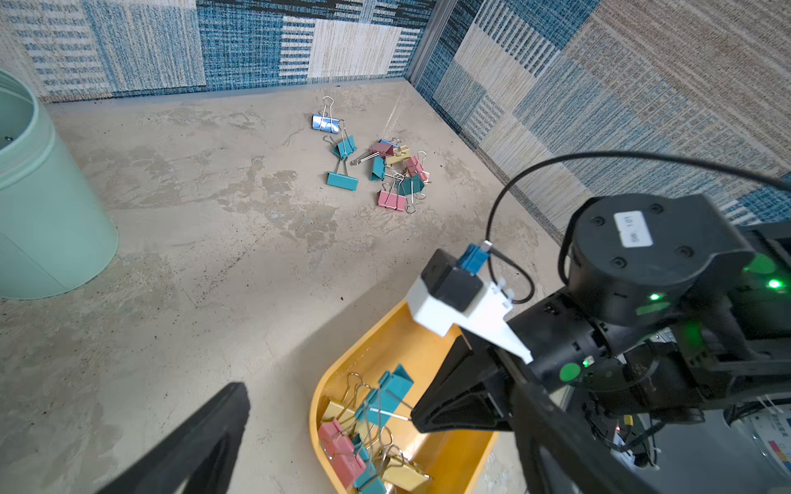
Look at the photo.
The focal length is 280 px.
Question: Gripper pointing at the teal binder clip at 377,175 with under 0.02 m of offset from its axis?
Answer: No.

Question: What depth would a depth sensor at the camera report for the teal binder clip at 377,175?
Answer: Approximately 0.498 m.

